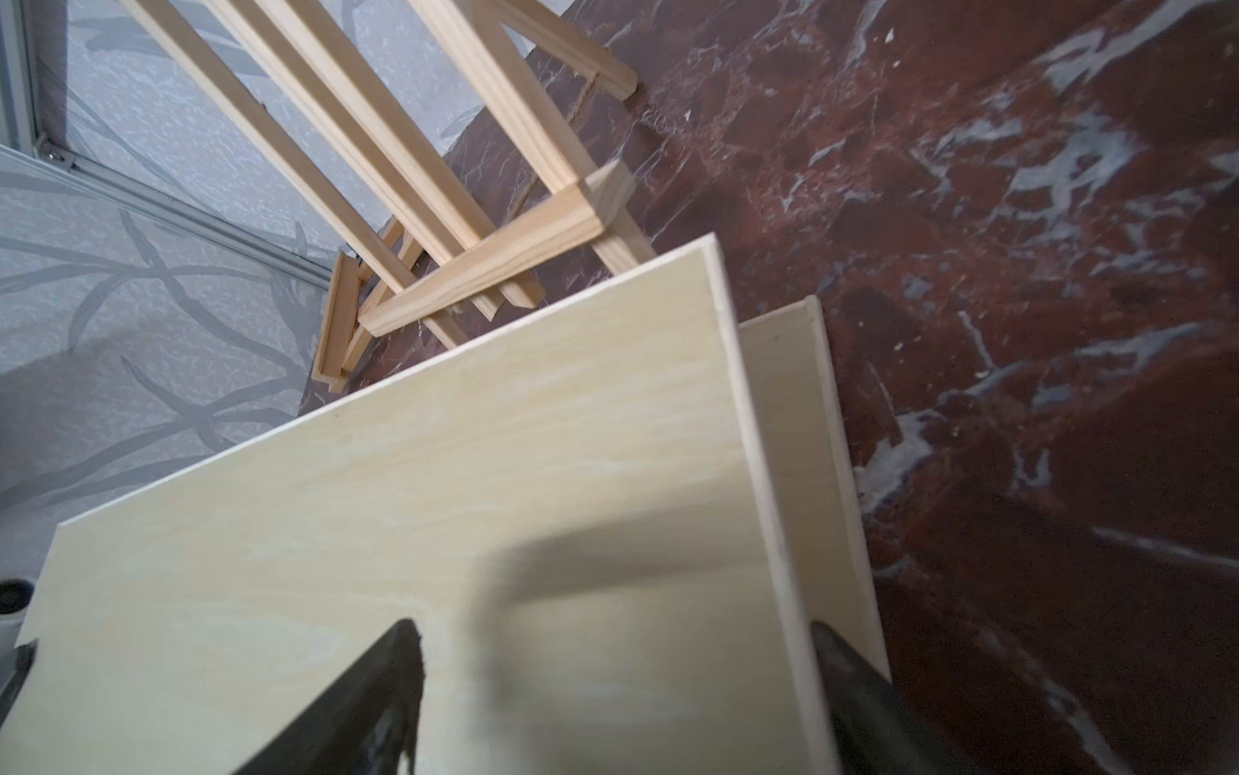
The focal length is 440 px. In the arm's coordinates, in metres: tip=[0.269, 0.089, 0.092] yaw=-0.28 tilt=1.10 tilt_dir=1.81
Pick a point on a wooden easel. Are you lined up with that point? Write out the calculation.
Wooden easel: at (495, 268)
Spot straight below the gripper: (608, 639)
Error right in the image ≈ -0.048 m
Error up in the image ≈ 0.113 m
Image right, in the arm's axes = (cos(yaw), sin(yaw)) = (cos(-0.28), sin(-0.28)) = (0.961, -0.276)
Image up, in the arm's axes = (-sin(yaw), cos(yaw)) = (0.276, 0.961)
Move = error right × image right + error up × image up = -0.048 × (0.961, -0.276) + 0.113 × (0.276, 0.961) = (-0.015, 0.122) m
Target = tip + move = (0.269, 0.089) + (-0.015, 0.122) = (0.254, 0.211) m
Distance to move = √((-0.015)² + 0.122²) = 0.123 m
Lined up (within 0.02 m)? 0.123 ≥ 0.02, so no
